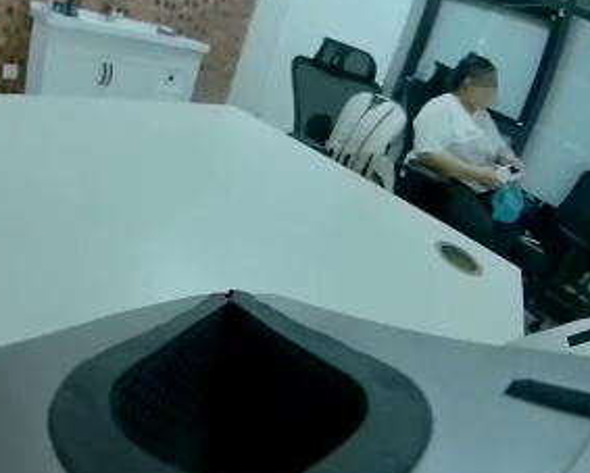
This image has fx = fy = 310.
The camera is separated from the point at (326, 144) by 133.0 centimeters.
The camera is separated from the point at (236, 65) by 246.5 centimeters.
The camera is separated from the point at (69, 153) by 25.5 centimeters.
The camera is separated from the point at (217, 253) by 24.7 centimeters.
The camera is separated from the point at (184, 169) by 32.6 centimeters.
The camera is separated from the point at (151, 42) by 132.4 centimeters.
